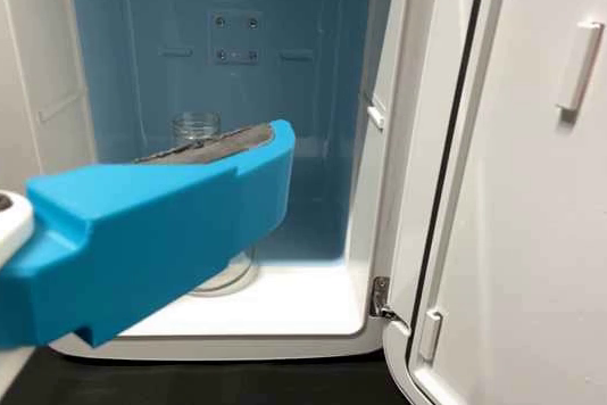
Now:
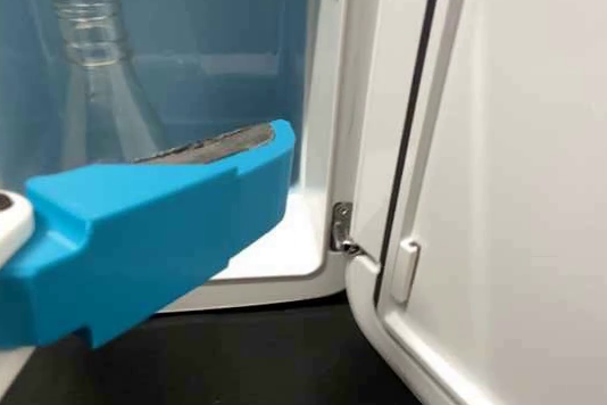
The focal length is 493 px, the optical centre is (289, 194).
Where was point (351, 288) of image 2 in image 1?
[387, 347]
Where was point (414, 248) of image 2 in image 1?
[437, 317]
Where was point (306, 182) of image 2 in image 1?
[350, 256]
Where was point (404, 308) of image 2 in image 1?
[430, 366]
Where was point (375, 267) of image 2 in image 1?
[407, 331]
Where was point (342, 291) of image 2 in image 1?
[380, 350]
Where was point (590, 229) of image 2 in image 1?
[558, 310]
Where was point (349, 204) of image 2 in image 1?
[387, 278]
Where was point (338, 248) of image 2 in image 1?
[377, 314]
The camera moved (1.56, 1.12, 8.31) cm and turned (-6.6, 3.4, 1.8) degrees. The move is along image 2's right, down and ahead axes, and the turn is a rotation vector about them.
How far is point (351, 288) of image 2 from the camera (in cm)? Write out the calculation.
Same point in image 1: (387, 347)
Lens distortion: small
Without the rotation = (387, 347) rotated by (6.6, -3.4, -1.8) degrees = (358, 283)
Disparity in x = 358 - 351 = 7 px, too small to triangulate
Depth by eye: about 28.4 cm
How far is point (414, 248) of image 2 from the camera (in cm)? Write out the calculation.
Same point in image 1: (437, 317)
Lens distortion: small
Without the rotation = (437, 317) rotated by (6.6, -3.4, -1.8) degrees = (406, 253)
Disparity in x = 406 - 414 = -8 px, too small to triangulate
Depth by eye: about 23.0 cm
